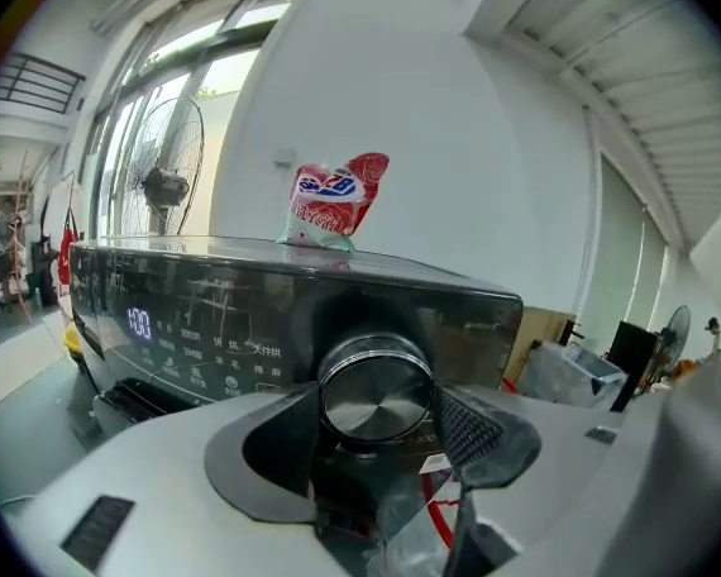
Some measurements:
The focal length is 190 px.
- depth of the dial at (373, 394)
(in inches) Reply in plain English.
- Roughly 4.0 inches from the viewpoint.
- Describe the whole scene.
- A gripper's two jaws are positioned around the knob of a glossy black appliance with a control panel marked in Chinese. A red and white plastic packet stands on top of the appliance. Behind it is a bright room with white walls, tall windows and assorted items in the background.
- So how far away from us is the spot at pixel (300, 241) in this picture? (in inches) Reply in plain English.
- Estimated at 14.6 inches.
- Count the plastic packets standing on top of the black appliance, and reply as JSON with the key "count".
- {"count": 1}
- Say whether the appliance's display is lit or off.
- lit
